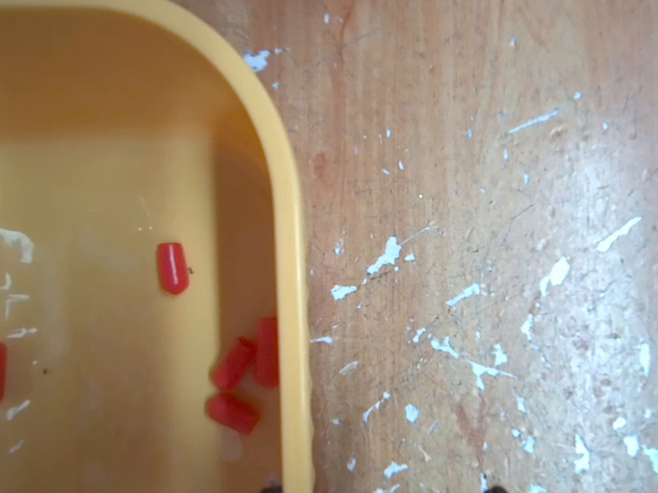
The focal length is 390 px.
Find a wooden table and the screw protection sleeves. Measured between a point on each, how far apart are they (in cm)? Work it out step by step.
Wooden table: at (599, 186), depth ≈ 14.8 cm
Screw protection sleeves: at (172, 267), depth ≈ 14.3 cm
Offset across the image ≈ 16.1 cm
Depth offset = 14.8 - 14.3 = 0.5 cm
Straight-line distance = sqrt(offset across the image^2 + depth offset^2) = sqrt(16.1^2 + 0.5^2) = 16.1 cm
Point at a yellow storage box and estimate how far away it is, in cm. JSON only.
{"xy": [290, 217], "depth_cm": 8.3}
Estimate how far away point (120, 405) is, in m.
0.147
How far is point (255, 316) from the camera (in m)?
0.145
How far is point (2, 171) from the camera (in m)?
0.144
